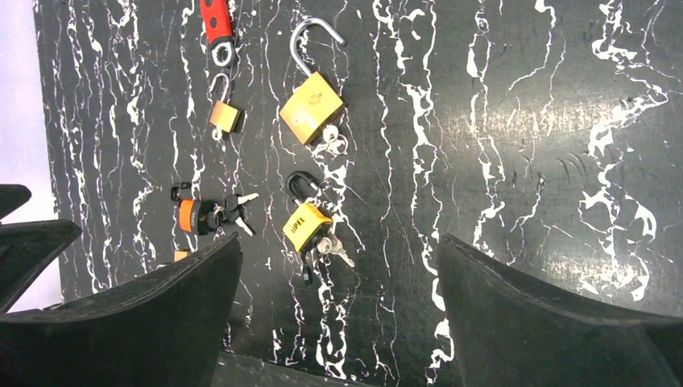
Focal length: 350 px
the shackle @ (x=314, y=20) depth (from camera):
39.1 cm.
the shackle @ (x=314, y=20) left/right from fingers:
Left: 2.5 cm.
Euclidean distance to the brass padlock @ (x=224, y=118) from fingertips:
35.2 cm.
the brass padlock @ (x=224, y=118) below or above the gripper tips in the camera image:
Above.
